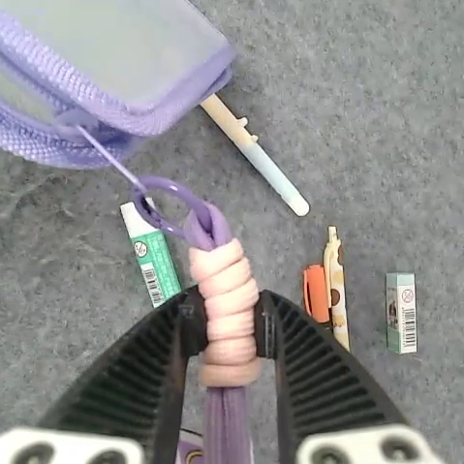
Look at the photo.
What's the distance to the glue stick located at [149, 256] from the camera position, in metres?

About 0.262 m

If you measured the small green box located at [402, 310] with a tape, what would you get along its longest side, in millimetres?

About 60 mm

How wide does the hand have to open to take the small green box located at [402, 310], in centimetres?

About 2.1 cm

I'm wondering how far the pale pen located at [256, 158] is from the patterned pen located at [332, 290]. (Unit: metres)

About 0.109 m

